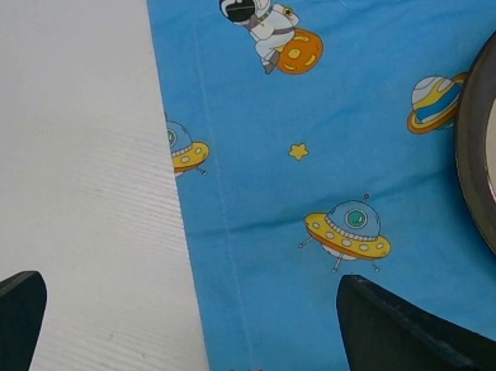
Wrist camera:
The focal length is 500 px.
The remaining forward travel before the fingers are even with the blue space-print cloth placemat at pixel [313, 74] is 213 mm.
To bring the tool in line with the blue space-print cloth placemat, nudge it right.
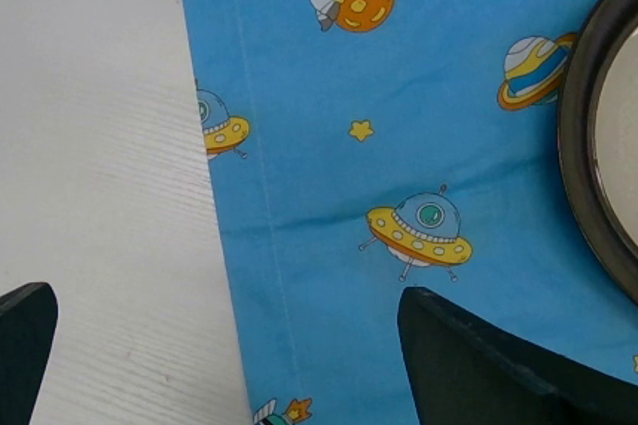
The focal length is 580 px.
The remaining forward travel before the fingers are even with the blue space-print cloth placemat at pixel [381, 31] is 201 mm.
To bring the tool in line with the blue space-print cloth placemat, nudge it right.
